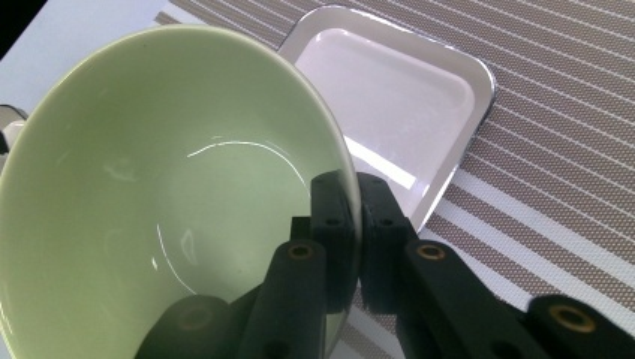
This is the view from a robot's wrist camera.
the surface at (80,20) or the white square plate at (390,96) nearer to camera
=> the white square plate at (390,96)
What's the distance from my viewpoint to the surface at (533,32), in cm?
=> 22.1 centimeters
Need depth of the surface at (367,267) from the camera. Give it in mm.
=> 79 millimeters
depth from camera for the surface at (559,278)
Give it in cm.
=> 18.8 centimeters
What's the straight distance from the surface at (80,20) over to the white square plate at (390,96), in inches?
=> 12.7 inches
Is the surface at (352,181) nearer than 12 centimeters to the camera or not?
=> yes
